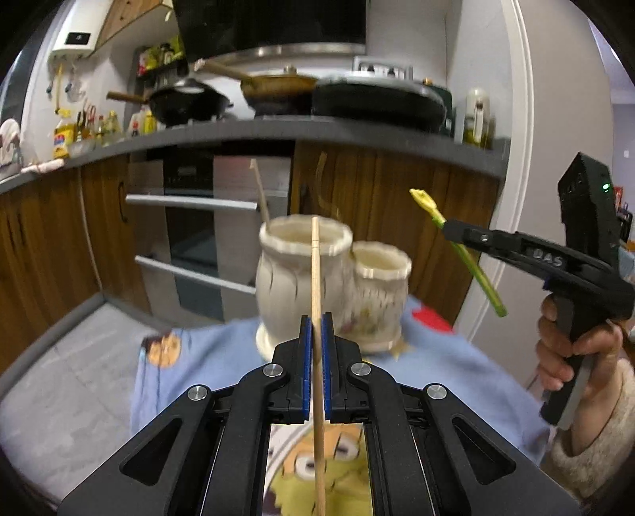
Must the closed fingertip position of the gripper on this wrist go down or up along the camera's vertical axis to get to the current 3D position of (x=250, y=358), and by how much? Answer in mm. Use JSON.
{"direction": "down", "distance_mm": 77}

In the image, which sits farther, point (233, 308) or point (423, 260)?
point (233, 308)

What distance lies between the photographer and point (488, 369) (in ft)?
0.831

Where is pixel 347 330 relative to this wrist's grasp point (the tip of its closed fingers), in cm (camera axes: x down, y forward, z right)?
(3.8, 12.2, 3.2)

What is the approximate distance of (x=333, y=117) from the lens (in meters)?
0.419

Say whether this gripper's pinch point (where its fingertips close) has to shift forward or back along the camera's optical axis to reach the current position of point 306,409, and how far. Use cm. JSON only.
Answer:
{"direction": "back", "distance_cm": 6.4}

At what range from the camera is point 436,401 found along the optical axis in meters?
0.061

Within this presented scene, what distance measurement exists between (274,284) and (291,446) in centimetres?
15.0

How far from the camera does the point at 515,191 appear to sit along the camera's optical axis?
311 millimetres

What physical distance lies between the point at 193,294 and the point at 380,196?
61.9 cm

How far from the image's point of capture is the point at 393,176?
0.445m

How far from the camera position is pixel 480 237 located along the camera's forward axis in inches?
5.93

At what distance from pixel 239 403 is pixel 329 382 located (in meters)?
0.031

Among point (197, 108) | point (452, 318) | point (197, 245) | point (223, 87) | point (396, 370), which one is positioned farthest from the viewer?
point (223, 87)

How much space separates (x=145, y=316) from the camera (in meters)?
0.863

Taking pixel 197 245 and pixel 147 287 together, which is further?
pixel 147 287

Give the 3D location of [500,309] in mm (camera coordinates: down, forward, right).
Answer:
(39, 157, 150)

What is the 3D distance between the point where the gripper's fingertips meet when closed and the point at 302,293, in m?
0.071

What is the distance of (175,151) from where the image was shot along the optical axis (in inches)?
22.61

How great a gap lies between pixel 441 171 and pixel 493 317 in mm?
308

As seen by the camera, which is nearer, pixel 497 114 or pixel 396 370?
pixel 396 370

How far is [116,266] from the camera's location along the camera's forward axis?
78.7 centimetres

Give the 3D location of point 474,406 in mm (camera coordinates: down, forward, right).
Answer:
(169, 205, 183)

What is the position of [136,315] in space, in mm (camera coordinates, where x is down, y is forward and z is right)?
(248, 888, -844)

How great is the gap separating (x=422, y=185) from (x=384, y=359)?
0.338m

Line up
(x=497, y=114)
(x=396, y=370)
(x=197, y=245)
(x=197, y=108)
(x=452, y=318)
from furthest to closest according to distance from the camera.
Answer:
1. (x=197, y=108)
2. (x=197, y=245)
3. (x=452, y=318)
4. (x=497, y=114)
5. (x=396, y=370)

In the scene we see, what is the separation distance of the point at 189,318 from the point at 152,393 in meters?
0.656
